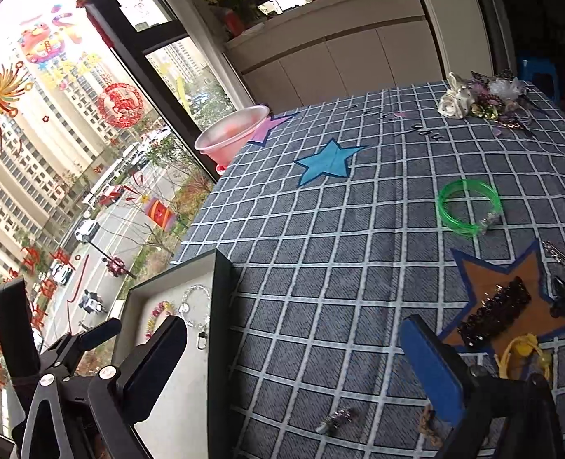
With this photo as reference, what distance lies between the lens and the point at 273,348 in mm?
231

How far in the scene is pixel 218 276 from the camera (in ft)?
0.975

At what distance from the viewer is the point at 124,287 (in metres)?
0.892

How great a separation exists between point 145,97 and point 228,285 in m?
1.199

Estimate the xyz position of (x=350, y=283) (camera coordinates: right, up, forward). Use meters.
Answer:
(0.067, -0.053, 0.240)

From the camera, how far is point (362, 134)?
1.345 feet

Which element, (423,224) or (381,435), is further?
(423,224)

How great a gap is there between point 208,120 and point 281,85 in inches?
18.79

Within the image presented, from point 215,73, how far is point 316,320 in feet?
5.083

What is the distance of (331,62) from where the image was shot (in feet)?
3.774

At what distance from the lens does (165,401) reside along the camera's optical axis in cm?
23.2

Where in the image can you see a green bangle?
[468, 208]

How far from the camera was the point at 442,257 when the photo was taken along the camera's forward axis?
20.7 cm

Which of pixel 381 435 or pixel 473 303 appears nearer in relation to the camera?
pixel 381 435

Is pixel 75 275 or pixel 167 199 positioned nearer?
pixel 75 275

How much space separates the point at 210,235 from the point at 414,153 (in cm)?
34.7

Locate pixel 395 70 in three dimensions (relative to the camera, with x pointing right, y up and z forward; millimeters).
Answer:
(588, 870, 1070)

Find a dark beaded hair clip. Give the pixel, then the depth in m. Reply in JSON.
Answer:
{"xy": [493, 315], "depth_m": 0.140}

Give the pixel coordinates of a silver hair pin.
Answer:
(564, 259)

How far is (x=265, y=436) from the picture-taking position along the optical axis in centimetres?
17.1
